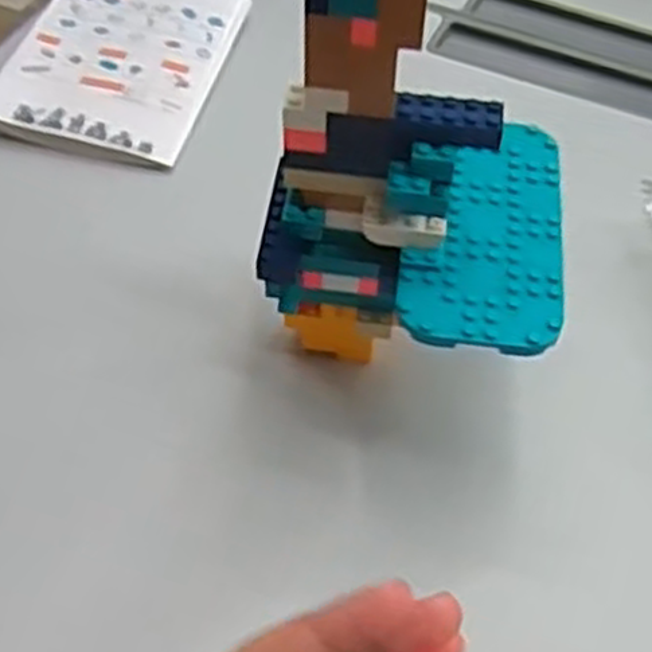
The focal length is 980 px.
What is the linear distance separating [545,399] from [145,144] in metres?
0.249

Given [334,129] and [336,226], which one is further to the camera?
[336,226]

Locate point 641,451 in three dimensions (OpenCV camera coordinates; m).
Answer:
(0.139, 0.055, 0.422)

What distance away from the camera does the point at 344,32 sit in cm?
33.1

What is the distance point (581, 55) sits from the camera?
2.032 feet

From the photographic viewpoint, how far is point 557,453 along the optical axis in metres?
0.421

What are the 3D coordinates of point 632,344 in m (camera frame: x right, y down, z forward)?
(0.146, 0.009, 0.458)

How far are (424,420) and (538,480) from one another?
0.056 meters

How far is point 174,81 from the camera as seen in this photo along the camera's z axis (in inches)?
21.73

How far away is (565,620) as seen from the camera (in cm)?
38.7

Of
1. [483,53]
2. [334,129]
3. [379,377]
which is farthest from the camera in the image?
[483,53]

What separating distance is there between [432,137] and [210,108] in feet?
0.713

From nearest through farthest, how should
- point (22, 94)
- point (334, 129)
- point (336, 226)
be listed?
point (334, 129) → point (336, 226) → point (22, 94)

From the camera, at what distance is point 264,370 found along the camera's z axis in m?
0.448

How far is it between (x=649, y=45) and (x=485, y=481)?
35.9cm

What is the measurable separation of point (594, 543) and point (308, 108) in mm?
211

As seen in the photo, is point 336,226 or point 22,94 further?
point 22,94

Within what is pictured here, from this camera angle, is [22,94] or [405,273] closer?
[405,273]

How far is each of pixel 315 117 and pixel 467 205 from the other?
0.079m

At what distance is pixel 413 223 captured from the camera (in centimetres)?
37.4

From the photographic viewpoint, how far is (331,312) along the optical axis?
427 millimetres

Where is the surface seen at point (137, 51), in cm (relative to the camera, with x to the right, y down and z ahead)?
(-10.5, -15.3, 56.4)

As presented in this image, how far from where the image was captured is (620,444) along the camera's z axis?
42.4cm
